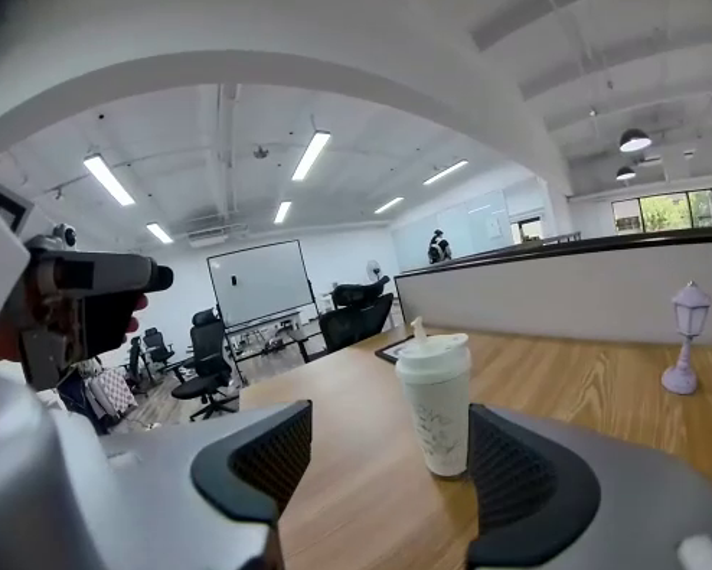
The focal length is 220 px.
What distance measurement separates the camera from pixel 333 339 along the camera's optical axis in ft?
4.067

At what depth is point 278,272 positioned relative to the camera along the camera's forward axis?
9.467 ft

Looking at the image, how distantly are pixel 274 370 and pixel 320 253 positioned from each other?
148.60 inches

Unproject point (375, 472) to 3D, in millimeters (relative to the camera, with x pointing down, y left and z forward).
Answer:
(290, -22, 267)

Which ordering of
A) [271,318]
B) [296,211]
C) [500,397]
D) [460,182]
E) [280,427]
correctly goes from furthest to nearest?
1. [296,211]
2. [460,182]
3. [271,318]
4. [500,397]
5. [280,427]

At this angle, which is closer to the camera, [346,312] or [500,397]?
[500,397]

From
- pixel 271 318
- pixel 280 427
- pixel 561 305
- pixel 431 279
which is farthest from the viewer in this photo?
pixel 271 318

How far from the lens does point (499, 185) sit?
4.445 meters

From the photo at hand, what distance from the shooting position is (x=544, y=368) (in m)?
0.359

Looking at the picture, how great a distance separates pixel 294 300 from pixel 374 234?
14.437 ft

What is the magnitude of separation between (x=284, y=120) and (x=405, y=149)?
9.011 ft

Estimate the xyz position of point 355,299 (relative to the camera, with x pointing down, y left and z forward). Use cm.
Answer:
(7.8, 0.5, 118.9)

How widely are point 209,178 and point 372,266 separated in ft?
15.129

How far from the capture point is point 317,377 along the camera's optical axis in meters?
0.687

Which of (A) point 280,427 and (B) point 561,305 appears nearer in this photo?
(A) point 280,427

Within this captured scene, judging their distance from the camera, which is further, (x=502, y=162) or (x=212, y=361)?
(x=502, y=162)

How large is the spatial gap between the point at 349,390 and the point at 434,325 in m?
0.541

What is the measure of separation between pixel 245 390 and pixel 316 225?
596.7cm

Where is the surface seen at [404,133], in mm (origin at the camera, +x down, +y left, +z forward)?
(-3115, -896, 3916)

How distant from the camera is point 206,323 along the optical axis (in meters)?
2.300

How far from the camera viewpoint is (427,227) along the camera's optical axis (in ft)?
19.394

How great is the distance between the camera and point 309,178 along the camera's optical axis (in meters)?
4.893

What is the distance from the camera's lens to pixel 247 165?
3.757 meters
